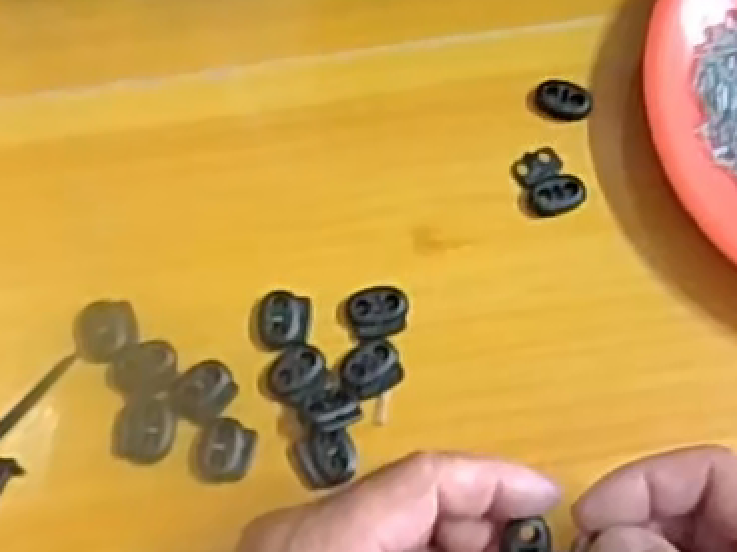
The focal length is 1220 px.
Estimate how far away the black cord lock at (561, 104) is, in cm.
47.0
